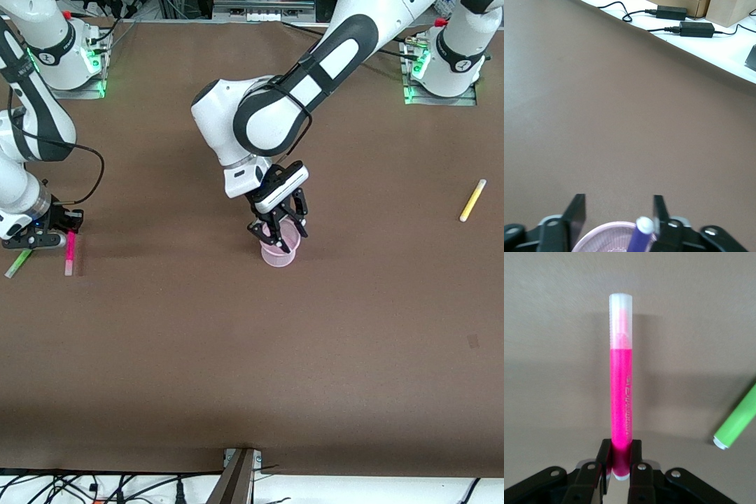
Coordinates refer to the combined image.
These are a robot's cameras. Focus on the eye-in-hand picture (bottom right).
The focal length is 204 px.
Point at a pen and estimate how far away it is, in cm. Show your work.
Location: (622, 383)
Edge pixels: (620, 293), (622, 479)
Span in the image = sqrt((622 - 620)^2 + (479 - 293)^2) = 186 px
Real span ≈ 13.2 cm
Depth = focal length * real span / span in the image = 204 * 13.2 / 186 = 14.5 cm
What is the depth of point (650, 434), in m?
0.19
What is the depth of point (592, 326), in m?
0.17
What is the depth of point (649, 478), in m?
0.11
